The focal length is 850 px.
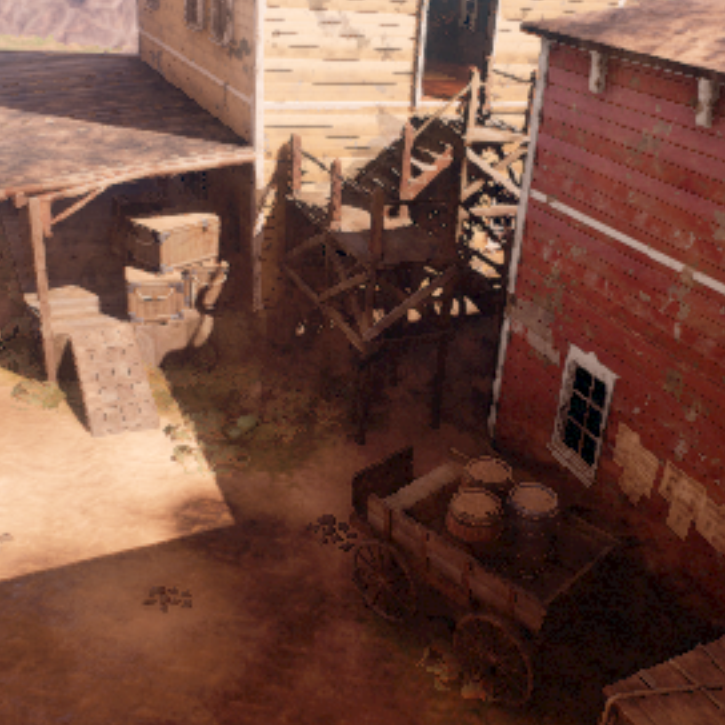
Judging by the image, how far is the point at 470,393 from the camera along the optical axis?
54.6 feet

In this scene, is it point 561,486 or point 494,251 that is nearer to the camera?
point 561,486

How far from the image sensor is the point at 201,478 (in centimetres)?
1378

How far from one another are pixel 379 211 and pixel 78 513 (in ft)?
20.4

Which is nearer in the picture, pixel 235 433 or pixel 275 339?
pixel 235 433

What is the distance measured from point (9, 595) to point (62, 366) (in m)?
5.60

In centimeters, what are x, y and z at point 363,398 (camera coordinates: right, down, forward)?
(8, 58, 1439)

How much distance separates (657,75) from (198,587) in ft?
28.1

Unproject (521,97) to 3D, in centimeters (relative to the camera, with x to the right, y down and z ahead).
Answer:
(338, -560, 1751)

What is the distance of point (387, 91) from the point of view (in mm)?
16243

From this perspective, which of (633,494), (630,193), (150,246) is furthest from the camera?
(150,246)

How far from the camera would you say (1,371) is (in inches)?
649

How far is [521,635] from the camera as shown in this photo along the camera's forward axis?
9724 mm

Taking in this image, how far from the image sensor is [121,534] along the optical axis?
1255 cm

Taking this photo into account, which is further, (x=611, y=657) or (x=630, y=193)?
(x=611, y=657)

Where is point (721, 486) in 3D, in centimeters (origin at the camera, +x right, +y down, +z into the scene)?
(394, 135, 905)

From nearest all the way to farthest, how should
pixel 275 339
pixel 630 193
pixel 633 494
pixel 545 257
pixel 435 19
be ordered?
pixel 630 193, pixel 633 494, pixel 545 257, pixel 275 339, pixel 435 19

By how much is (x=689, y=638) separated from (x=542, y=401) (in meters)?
3.68

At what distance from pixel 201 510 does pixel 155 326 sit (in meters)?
4.70

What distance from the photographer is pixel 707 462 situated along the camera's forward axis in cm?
920

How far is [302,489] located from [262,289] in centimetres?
496

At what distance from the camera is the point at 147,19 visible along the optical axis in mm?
22266

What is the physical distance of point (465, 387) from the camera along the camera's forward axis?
16834 millimetres
